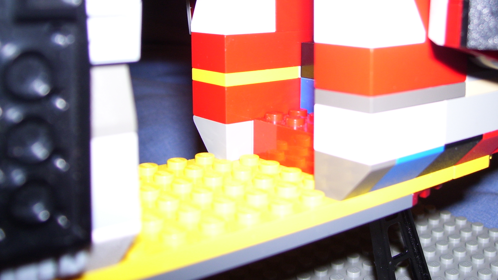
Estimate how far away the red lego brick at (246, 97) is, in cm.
17.0
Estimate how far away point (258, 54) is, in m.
0.17
